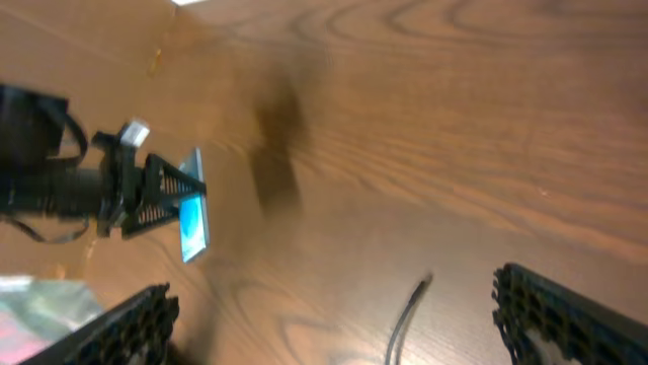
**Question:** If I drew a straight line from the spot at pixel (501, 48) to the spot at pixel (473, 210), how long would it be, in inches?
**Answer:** The distance is about 7.4 inches.

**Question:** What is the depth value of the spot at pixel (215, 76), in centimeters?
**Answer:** I'd say 69.8 centimeters.

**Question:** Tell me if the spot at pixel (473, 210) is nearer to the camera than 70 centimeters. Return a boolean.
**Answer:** true

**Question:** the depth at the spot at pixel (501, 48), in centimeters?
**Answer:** About 36.9 centimeters from the camera.

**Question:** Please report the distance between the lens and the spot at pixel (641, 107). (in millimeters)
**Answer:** The depth is 290 millimeters.

